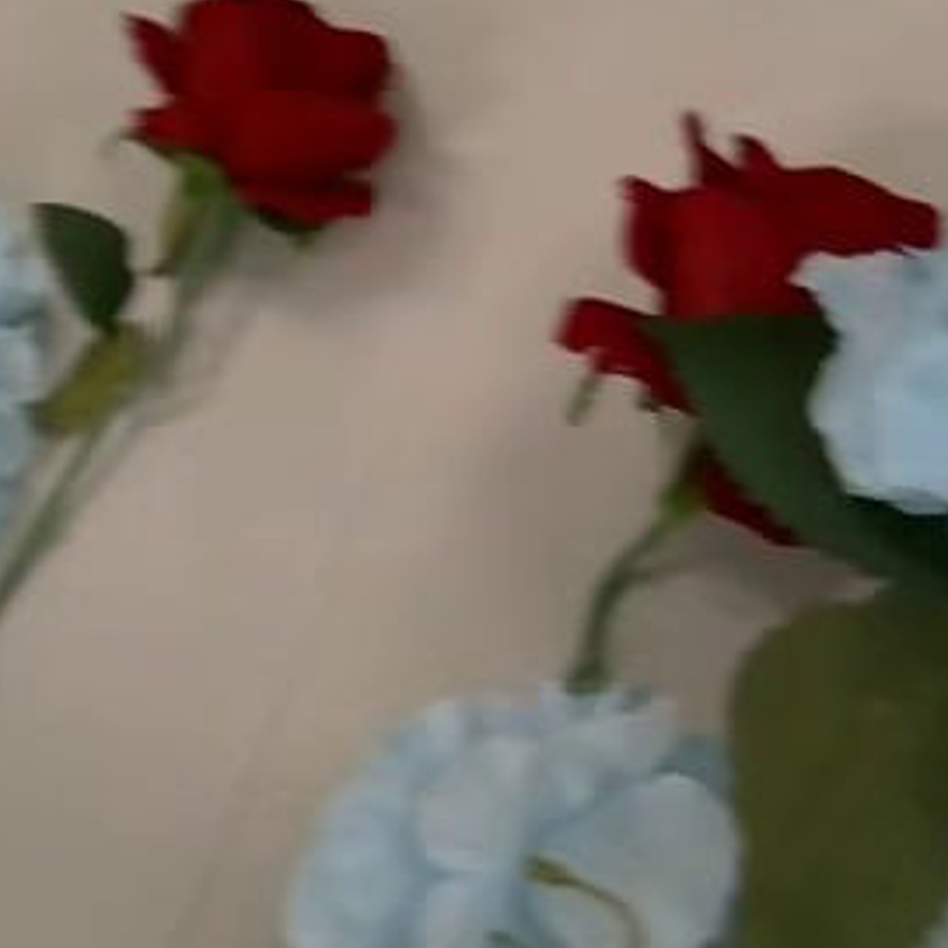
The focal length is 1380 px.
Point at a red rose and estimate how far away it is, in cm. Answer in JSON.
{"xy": [299, 113], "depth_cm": 41.3}
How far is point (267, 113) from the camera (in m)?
0.41
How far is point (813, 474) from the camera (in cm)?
26.0
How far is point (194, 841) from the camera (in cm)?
43.0
